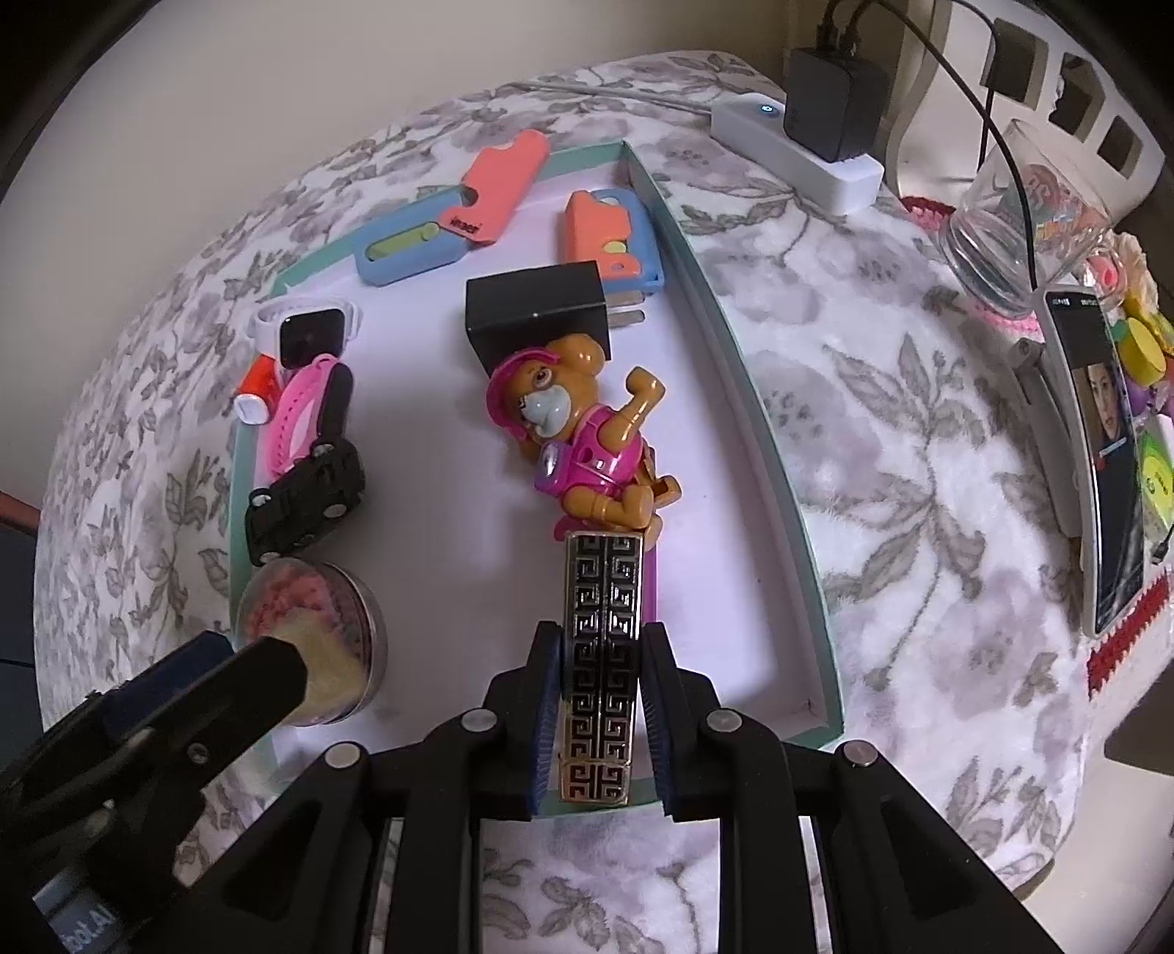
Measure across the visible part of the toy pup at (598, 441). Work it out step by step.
Physical span ~ 7.4 cm
Edges: (545, 346), (654, 541)
Span in pixels = sqrt((654 - 545)**2 + (541 - 346)**2) = 223 px
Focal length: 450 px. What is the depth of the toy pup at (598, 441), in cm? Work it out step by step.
Distance from the camera = focal length * physical span / span in pixels = 450 * 7.4 / 223 = 14.9 cm
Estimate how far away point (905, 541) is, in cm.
14.7
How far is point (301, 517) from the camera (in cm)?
16.1
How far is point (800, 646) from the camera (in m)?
0.14
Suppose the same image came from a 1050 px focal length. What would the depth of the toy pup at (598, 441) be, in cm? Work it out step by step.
Distance from the camera = focal length * physical span / span in pixels = 1050 * 7.4 / 223 = 34.8 cm
